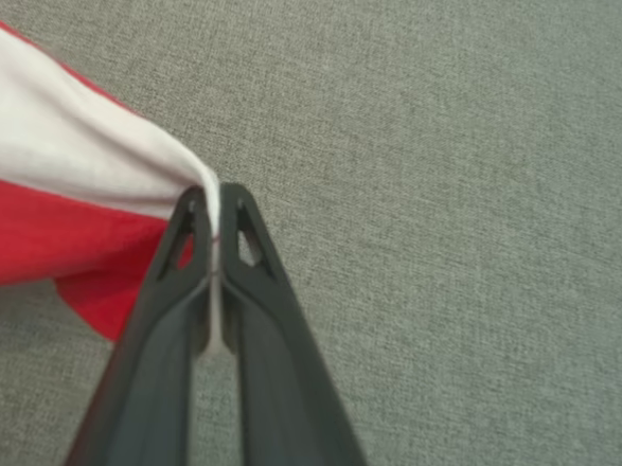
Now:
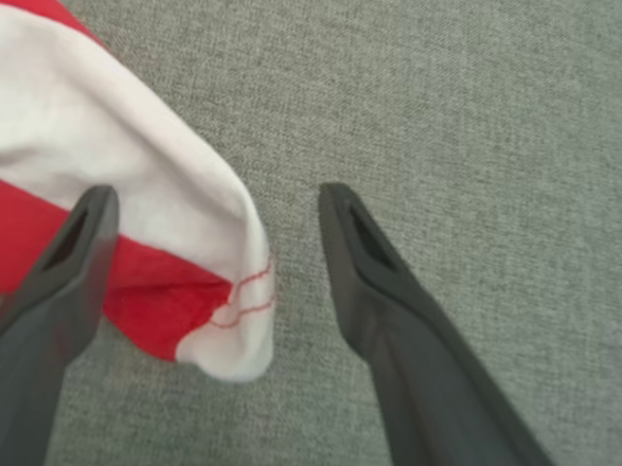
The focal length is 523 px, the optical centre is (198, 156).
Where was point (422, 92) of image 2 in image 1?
[443, 307]
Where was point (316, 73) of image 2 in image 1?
[355, 292]
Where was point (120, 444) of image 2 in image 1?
out of view
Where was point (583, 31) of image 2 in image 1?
[579, 241]
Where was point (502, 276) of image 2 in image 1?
out of view
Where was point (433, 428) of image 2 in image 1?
on the gripper
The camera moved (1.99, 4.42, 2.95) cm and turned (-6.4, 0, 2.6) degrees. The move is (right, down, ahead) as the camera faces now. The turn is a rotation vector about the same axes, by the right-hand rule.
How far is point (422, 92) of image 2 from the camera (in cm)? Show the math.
Same point in image 1: (443, 307)
Lens distortion: small
Corrected for the turn = (443, 307) rotated by (6.4, 0, -2.6) degrees = (442, 235)
Shift in y = 235 − 92 = 143 px
Pixels from centre = 235 − 156 = 79 px
Depth = (focal length × move down − pixels from centre × move ahead) / shift = (523 × 4.42 − 79 × 2.95) / 143 = (2311.66 − 233.05) / 143 = 2078.61 / 143 = 14.5 cm
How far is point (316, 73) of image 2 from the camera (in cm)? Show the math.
Same point in image 1: (355, 292)
Lens distortion: small
Corrected for the turn = (355, 292) rotated by (6.4, 0, -2.6) degrees = (356, 224)
Shift in y = 224 − 73 = 151 px
Pixels from centre = 224 − 156 = 68 px
Depth = (focal length × move down − pixels from centre × move ahead) / shift = (523 × 4.42 − 68 × 2.95) / 151 = (2311.66 − 200.6) / 151 = 2111.06 / 151 = 14.0 cm
